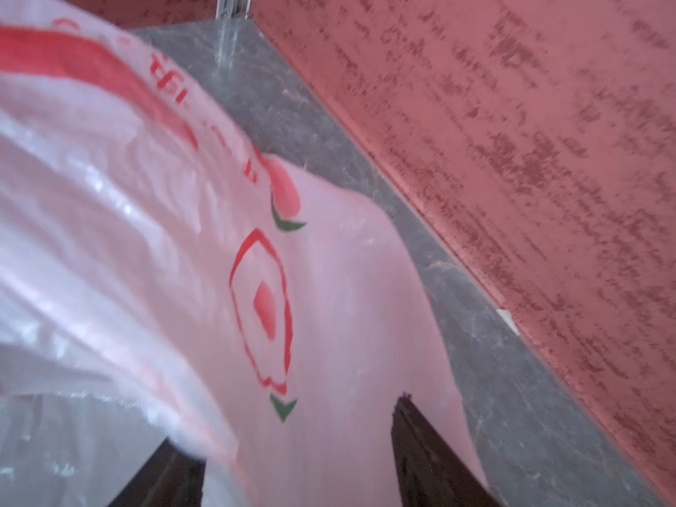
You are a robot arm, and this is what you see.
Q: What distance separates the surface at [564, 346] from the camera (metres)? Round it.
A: Roughly 0.40 metres.
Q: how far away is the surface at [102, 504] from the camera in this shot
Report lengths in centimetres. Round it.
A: Roughly 16 centimetres.
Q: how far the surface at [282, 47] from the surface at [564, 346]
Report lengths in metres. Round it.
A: Roughly 0.53 metres.
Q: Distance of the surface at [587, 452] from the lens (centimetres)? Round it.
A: Roughly 36 centimetres.
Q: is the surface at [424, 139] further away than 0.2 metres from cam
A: Yes.
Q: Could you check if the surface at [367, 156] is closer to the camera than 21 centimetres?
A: No.
